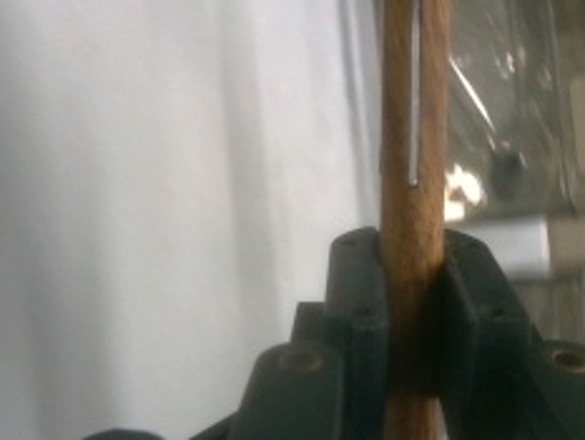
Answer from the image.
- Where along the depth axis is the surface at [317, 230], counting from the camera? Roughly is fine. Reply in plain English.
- Measured from the camera, the surface at [317, 230] is 20 centimetres away.
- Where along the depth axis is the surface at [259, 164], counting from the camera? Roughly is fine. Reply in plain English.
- Measured from the camera, the surface at [259, 164] is 18 centimetres away.
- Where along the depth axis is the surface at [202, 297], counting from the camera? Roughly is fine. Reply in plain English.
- Measured from the camera, the surface at [202, 297] is 15 centimetres away.
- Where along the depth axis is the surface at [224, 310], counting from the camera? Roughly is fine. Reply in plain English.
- Measured from the camera, the surface at [224, 310] is 16 centimetres away.
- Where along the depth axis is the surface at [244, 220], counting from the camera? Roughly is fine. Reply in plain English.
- Measured from the camera, the surface at [244, 220] is 17 centimetres away.
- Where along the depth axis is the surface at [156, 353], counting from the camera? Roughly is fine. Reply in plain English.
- Measured from the camera, the surface at [156, 353] is 14 centimetres away.
